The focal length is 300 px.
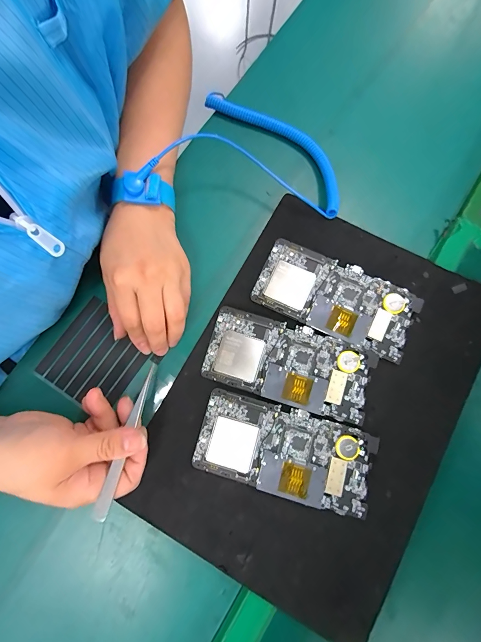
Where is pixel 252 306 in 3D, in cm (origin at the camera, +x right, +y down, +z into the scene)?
(1.2, -1.5, 30.8)

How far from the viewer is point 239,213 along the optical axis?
0.348 meters

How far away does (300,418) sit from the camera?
0.280 metres

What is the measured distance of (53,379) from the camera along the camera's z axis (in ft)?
0.973

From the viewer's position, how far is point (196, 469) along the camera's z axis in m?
0.276

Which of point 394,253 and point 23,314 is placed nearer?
point 23,314

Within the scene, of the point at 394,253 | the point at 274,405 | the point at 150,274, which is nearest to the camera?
the point at 150,274

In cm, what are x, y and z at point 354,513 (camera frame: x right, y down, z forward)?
(9.7, 16.4, 26.0)

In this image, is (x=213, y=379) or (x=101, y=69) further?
(x=213, y=379)

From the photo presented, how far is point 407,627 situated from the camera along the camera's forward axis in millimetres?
729

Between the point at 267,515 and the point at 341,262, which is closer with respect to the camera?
the point at 267,515

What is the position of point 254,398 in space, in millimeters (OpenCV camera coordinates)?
(14, 73, 286)

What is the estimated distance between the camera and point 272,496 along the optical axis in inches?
10.42

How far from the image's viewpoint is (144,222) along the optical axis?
0.890 feet

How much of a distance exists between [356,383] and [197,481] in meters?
0.170

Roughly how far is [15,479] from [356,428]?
0.887 ft

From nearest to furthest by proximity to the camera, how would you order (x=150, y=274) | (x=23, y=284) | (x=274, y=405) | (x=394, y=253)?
(x=23, y=284)
(x=150, y=274)
(x=274, y=405)
(x=394, y=253)

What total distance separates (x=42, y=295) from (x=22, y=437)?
105mm

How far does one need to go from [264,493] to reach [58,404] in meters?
0.209

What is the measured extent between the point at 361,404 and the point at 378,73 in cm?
58.9

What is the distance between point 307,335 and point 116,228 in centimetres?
19.9

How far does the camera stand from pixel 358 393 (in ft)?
0.925

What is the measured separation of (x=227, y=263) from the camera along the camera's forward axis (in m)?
0.349
